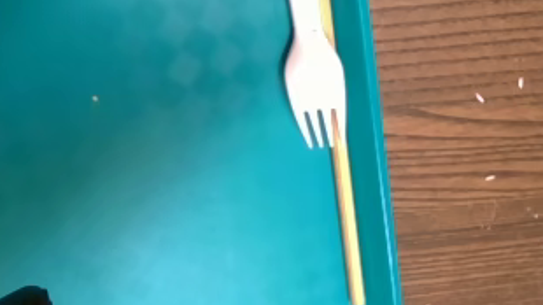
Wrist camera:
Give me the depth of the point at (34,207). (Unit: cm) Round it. Roughly 25 cm.
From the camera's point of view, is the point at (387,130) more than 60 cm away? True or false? False.
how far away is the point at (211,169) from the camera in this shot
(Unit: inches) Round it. Roughly 10 in.
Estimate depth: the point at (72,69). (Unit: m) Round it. Roughly 0.23 m.
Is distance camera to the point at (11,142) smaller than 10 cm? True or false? False.
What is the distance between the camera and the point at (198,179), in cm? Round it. Roughly 26 cm.
